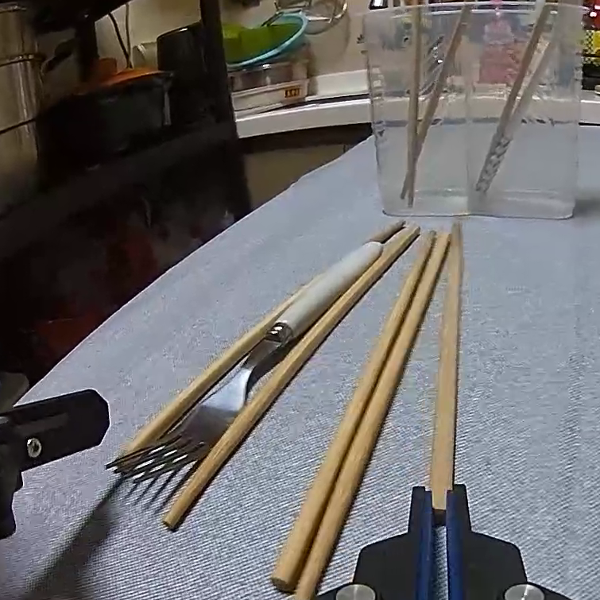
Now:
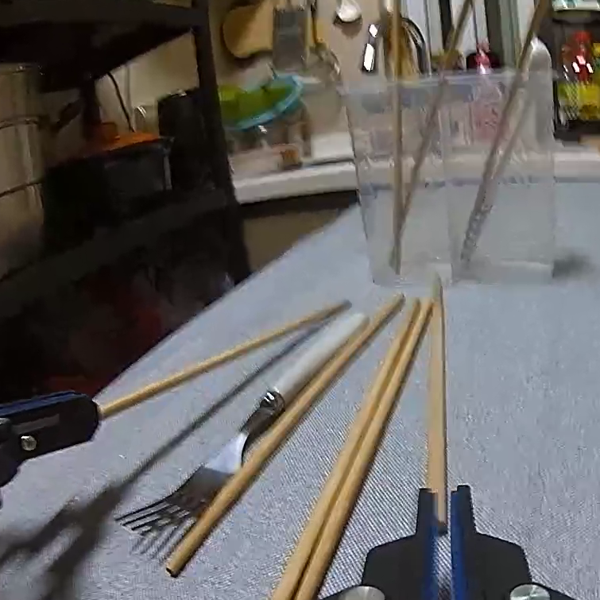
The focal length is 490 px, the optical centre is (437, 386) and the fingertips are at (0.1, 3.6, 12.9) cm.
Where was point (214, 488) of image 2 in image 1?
[215, 428]
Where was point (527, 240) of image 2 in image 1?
[546, 178]
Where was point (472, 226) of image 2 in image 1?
[490, 162]
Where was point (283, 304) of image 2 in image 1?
[289, 236]
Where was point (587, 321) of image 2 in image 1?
out of view
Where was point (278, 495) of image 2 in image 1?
[287, 436]
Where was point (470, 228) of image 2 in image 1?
[487, 164]
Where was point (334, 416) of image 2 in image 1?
[348, 349]
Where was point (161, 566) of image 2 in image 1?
[157, 518]
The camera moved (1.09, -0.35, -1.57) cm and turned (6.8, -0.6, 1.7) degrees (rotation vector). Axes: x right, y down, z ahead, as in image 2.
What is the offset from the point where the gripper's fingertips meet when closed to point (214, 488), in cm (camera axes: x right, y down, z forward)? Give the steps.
In image 1: (215, 428)
Lens distortion: too large to triangulate
Depth ≈ 17.9 cm
Right of the camera ≈ -9.0 cm
Down from the camera ≈ 4.1 cm
From the fingertips = (right, down, depth) − fingertips = (-9.0, 4.1, 17.9) − (0.1, 3.6, 12.9) = (-9.1, 0.5, 5.0) cm
Between the fingers? no
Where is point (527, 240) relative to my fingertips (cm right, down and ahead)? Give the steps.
In image 1: (546, 178)
Lens distortion: too large to triangulate
Depth ≈ 34.3 cm
Right of the camera ≈ 6.5 cm
Down from the camera ≈ -10.7 cm
From the fingertips = (right, down, depth) − fingertips = (6.5, -10.7, 34.3) − (0.1, 3.6, 12.9) = (6.4, -14.3, 21.4) cm
Between the fingers? no
